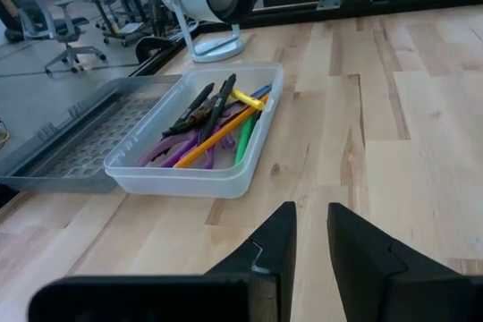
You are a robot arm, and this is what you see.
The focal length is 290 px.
Prompt: How far is it from the fingertips to the school supplies at 211,125?
Response: Estimated at 22.1 cm.

